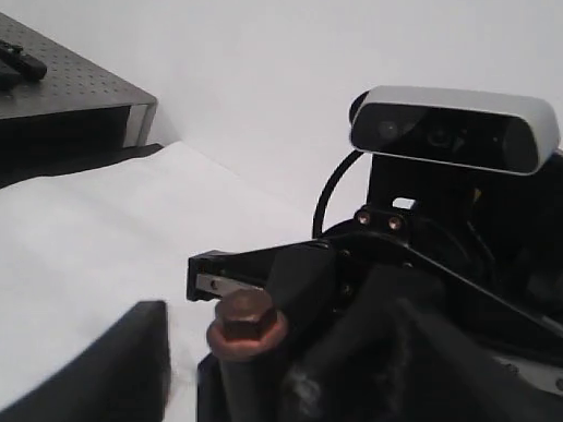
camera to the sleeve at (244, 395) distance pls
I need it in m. Looks like 0.137 m.
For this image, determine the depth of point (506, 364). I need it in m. Point (506, 364) sits about 0.177 m away.
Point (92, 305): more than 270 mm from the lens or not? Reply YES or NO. YES
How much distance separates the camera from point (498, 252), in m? 0.231 m or so.
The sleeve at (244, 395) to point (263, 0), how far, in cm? That's roughly 70.7 cm.
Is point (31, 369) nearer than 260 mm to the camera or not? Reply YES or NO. NO
